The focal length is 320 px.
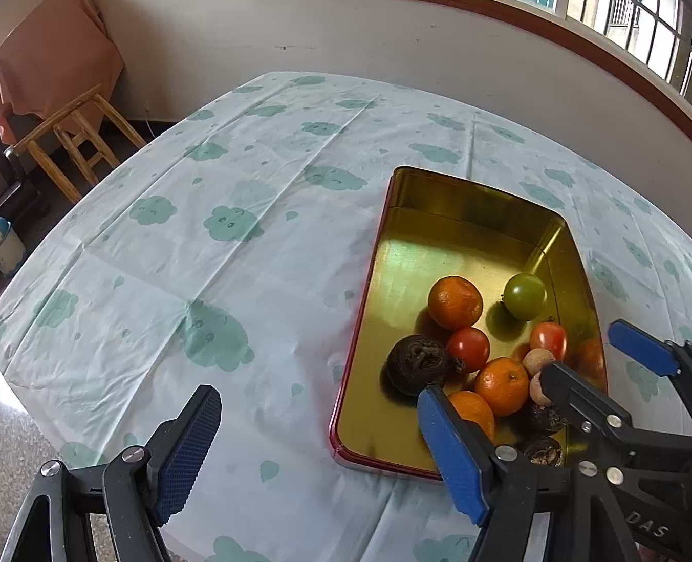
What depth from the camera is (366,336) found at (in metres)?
0.215

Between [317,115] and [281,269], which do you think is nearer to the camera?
[281,269]

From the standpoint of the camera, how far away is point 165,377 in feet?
0.603

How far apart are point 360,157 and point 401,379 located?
0.893ft

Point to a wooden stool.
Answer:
(74, 137)

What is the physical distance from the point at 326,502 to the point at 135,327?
18.9cm

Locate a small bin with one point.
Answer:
[1, 245]

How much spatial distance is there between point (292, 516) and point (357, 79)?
2.290 feet

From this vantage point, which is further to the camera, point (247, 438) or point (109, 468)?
point (247, 438)

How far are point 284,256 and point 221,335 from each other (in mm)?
84

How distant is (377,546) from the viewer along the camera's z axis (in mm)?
131

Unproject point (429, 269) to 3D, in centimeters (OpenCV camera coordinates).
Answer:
(7.0, -1.0, 25.6)

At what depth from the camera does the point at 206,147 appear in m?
0.369

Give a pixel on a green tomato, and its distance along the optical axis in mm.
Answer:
[524,296], 210 mm

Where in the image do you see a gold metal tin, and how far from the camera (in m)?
(449,230), 0.287 m

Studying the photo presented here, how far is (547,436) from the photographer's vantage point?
0.159 metres

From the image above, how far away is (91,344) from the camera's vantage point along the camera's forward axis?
0.627ft

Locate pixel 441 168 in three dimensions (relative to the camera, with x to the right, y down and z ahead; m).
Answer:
(0.119, -0.138, 0.358)

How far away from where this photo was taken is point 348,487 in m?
0.154

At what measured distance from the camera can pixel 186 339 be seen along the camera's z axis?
0.203 metres
